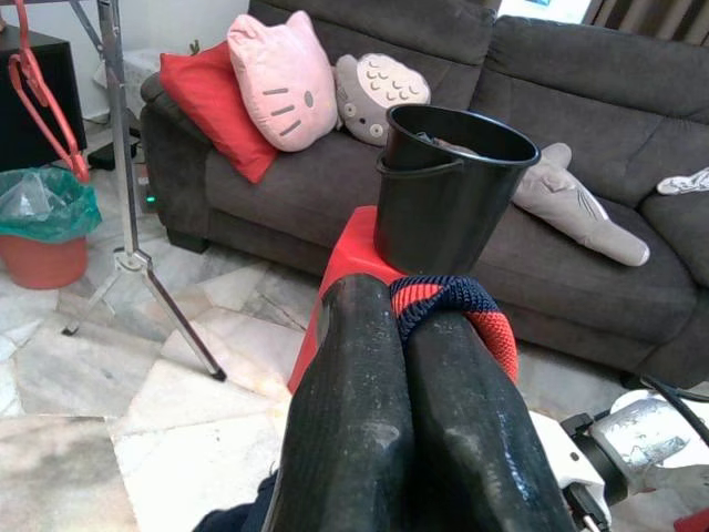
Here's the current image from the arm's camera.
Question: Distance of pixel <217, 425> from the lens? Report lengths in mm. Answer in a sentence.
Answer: Pixel <217, 425> sits 1010 mm from the camera.

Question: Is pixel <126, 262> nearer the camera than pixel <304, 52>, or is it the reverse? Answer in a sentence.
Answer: Looking at pixel <126, 262> and pixel <304, 52>, the camera sits closer to pixel <126, 262>.

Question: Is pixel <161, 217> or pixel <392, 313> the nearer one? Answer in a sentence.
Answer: Looking at pixel <161, 217> and pixel <392, 313>, what sits nearer the lens is pixel <392, 313>.

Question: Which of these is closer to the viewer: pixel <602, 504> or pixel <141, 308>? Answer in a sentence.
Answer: Of pixel <602, 504> and pixel <141, 308>, the lower depth value goes to pixel <602, 504>.

